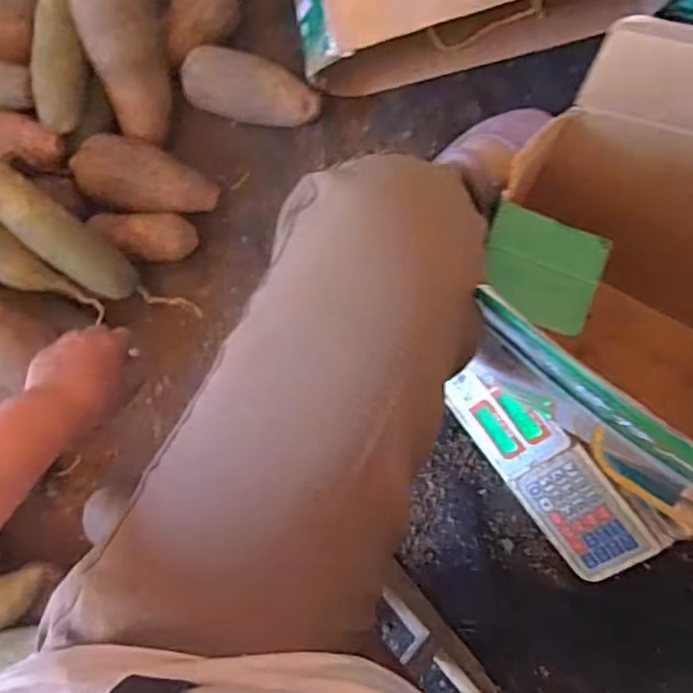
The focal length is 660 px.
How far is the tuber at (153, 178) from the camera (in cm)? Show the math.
Opposite edges: (70, 159), (218, 199)
Actual size ≈ 17.3 cm
Apparent size = √((218 − 70)² + (199 − 159)²) = 153 px
Distance from the camera = focal length × actual size ÷ apparent size = 660 × 17.3 ÷ 153 = 74.6 cm
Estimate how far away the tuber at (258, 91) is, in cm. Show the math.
Opposite edges: (180, 67), (320, 111)
Actual size ≈ 16.9 cm
Apparent size = √((320 − 180)² + (111 − 67)²) = 147 px
Distance from the camera = focal length × actual size ÷ apparent size = 660 × 16.9 ÷ 147 = 75.9 cm
